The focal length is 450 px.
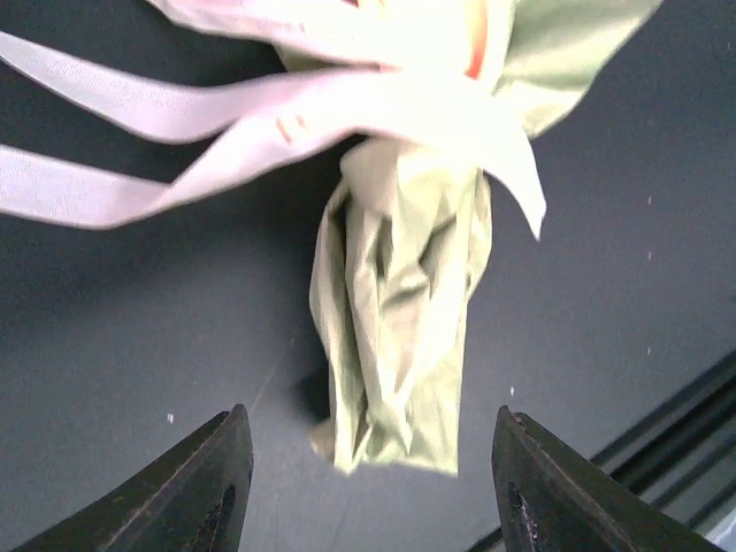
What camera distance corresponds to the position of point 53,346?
0.567 feet

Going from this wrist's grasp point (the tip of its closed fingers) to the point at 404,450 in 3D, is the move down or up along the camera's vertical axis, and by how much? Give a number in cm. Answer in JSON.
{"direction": "down", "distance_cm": 3.3}

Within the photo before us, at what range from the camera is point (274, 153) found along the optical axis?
164 mm

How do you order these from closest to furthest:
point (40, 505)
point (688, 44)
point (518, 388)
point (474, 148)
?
point (474, 148) < point (40, 505) < point (518, 388) < point (688, 44)

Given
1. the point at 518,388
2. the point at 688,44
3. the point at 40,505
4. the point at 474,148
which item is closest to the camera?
the point at 474,148

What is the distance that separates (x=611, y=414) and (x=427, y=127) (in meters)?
0.23

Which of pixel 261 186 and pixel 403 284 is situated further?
pixel 261 186

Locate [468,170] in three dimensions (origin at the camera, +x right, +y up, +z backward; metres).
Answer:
(0.035, 0.038, -0.157)

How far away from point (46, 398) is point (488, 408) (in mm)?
203

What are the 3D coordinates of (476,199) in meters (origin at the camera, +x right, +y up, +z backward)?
(0.050, 0.037, -0.208)

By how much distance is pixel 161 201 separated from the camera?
0.18 meters

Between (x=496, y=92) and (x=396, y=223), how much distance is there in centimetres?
9.2

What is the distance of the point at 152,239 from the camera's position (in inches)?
7.25

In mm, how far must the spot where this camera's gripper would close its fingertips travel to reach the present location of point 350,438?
74

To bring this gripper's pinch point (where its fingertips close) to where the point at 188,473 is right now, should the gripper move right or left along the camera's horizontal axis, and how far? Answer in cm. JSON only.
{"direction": "left", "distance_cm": 2.7}

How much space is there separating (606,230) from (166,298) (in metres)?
0.25

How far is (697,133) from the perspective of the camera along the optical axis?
11.69 inches

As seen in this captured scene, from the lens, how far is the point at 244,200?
0.20m

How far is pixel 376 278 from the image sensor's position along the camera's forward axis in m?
0.15

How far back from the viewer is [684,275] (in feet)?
0.97

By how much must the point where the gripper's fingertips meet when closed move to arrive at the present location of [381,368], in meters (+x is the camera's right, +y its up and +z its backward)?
(0.003, 0.003, -0.055)

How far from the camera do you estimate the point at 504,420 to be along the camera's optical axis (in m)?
0.09

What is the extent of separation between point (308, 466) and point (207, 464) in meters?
0.15

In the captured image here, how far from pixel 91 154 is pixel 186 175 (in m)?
0.04

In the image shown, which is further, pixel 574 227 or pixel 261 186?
pixel 574 227

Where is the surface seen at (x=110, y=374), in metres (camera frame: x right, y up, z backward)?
(-0.104, -0.038, -0.180)

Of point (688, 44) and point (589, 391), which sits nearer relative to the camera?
point (589, 391)
